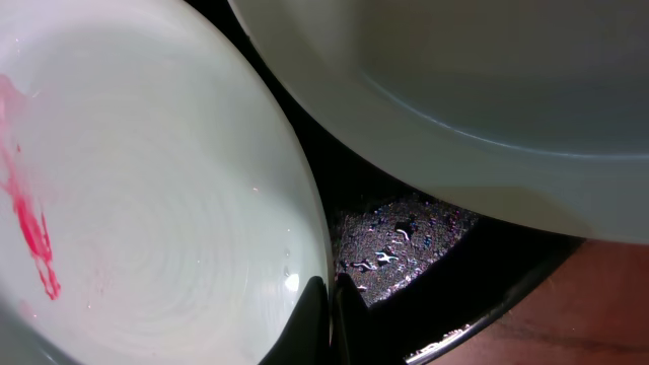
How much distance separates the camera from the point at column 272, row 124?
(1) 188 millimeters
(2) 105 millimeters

2

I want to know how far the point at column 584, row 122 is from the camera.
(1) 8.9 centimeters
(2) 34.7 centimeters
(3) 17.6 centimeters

1

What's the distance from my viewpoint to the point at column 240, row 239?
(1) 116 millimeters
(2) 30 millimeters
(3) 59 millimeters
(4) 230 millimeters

1

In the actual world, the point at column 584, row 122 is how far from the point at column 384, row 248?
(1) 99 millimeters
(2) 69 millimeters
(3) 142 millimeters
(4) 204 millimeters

2

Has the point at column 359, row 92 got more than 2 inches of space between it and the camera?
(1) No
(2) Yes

2

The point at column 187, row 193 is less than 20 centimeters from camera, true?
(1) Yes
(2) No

1

